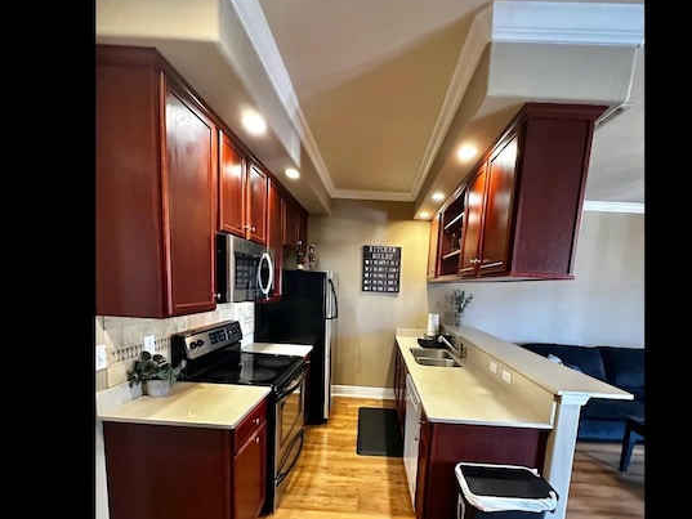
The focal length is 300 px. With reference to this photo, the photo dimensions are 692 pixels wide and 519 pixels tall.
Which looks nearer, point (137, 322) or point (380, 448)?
point (137, 322)

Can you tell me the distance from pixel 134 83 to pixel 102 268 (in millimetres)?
718

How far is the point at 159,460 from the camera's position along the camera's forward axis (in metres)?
1.42

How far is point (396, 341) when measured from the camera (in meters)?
3.62

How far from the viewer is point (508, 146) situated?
1.51 m

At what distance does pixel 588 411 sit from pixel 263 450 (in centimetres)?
308

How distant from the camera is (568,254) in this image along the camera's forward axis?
136 cm

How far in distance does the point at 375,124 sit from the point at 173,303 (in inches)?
65.2

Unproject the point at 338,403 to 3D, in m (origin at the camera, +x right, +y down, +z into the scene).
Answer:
(-0.09, 1.75, 3.62)

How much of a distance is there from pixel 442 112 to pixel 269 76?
102 cm

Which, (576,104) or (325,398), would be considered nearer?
(576,104)

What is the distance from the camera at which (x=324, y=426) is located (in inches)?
120

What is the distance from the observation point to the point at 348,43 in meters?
1.39

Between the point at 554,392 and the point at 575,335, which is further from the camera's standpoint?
the point at 575,335

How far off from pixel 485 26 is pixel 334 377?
3694 millimetres

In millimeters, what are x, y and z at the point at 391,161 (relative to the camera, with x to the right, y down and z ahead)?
(422, -895, 2804)

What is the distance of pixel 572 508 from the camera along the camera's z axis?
199 centimetres

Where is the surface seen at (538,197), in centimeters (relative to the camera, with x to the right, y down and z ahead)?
(89, -28, 136)

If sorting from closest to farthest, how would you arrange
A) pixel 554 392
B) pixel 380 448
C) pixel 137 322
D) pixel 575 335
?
pixel 554 392 → pixel 137 322 → pixel 380 448 → pixel 575 335

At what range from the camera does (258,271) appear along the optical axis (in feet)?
6.90

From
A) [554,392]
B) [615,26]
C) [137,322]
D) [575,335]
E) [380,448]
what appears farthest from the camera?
[575,335]

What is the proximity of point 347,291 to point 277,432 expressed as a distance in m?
2.18

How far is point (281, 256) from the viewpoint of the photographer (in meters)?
2.82
